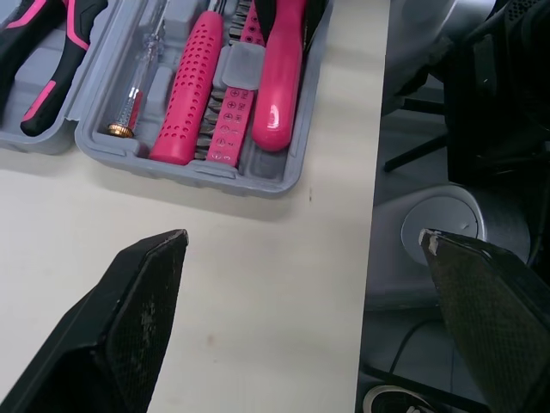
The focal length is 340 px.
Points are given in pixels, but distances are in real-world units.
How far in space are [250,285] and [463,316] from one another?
112 mm

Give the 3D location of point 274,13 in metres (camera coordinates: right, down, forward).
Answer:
(-0.002, -0.106, 0.186)

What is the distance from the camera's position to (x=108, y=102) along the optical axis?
182mm

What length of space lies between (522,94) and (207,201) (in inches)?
8.95

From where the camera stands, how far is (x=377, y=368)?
810 millimetres

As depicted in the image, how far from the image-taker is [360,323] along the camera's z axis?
174 mm

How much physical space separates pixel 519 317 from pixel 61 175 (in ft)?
0.680

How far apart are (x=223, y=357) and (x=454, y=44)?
336mm

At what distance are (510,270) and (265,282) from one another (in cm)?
12.2

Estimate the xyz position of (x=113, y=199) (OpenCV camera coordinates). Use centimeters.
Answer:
(-8.9, -0.3, 18.3)

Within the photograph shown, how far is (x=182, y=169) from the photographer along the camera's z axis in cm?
16.9

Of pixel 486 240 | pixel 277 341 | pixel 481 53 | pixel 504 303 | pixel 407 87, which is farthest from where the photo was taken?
pixel 407 87

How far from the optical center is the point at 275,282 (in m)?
0.176

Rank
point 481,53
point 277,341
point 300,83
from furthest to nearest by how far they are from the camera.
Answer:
point 481,53, point 300,83, point 277,341

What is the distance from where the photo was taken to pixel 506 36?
24.4cm

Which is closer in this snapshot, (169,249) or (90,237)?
(169,249)

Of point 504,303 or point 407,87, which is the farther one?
point 407,87

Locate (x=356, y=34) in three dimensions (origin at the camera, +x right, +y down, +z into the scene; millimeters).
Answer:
(52, -113, 224)

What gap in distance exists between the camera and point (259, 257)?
7.04 inches

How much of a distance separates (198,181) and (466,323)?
0.438 ft

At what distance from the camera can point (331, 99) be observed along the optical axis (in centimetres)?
20.8

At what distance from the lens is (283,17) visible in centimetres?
18.3

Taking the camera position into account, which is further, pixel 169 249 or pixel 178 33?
pixel 178 33
